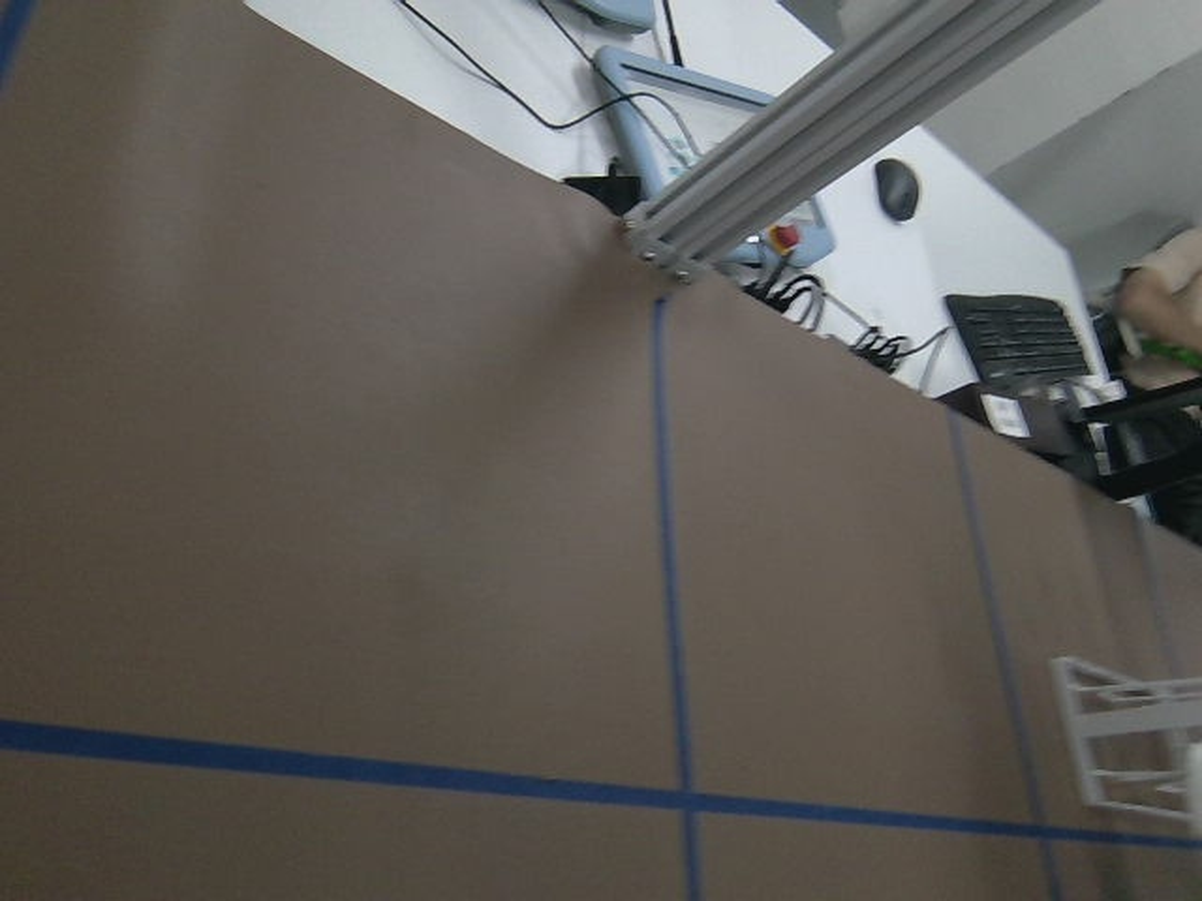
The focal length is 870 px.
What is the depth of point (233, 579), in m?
0.382
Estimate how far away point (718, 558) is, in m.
0.592
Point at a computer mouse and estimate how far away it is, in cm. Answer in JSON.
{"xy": [894, 177], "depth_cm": 121.6}
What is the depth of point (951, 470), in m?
0.856
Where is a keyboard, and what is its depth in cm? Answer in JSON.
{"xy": [1020, 338], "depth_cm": 134.0}
